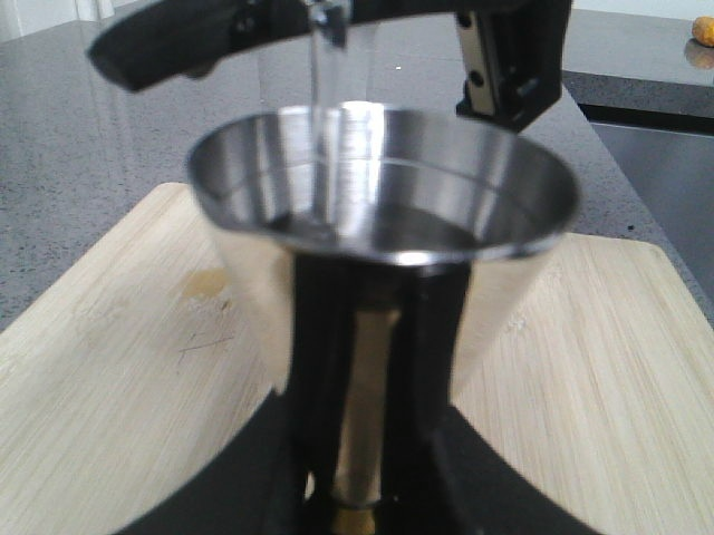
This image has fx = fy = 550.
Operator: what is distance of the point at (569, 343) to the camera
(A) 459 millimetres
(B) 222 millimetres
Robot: (B)
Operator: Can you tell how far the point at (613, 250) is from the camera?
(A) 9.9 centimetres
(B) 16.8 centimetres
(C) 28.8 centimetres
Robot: (C)
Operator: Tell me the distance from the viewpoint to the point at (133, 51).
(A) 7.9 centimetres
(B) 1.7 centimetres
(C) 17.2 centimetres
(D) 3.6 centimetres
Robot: (A)
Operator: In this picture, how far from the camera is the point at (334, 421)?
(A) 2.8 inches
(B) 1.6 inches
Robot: (A)
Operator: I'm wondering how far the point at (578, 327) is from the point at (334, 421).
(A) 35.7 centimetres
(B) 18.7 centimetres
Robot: (B)
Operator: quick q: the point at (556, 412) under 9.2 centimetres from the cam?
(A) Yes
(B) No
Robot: (B)
